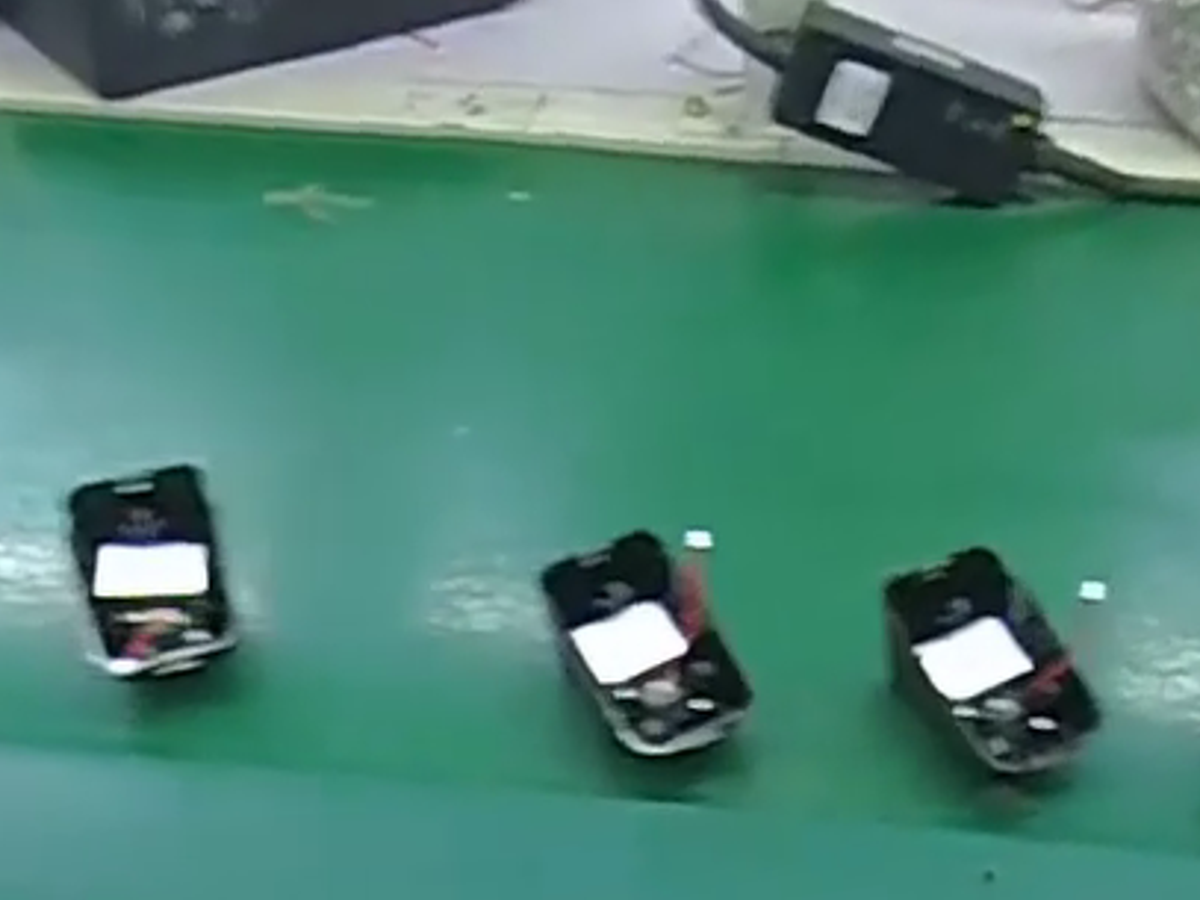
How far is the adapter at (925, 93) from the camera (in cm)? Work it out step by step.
Endpoints: (787, 56), (1036, 156)
Physical span ≈ 12.0 cm
Apparent span = sqrt((1036 - 787)^2 + (156 - 56)^2) = 268 px
Focal length ≈ 1650 px
Depth = focal length * physical span / apparent span = 1650 * 12.0 / 268 = 73.9 cm
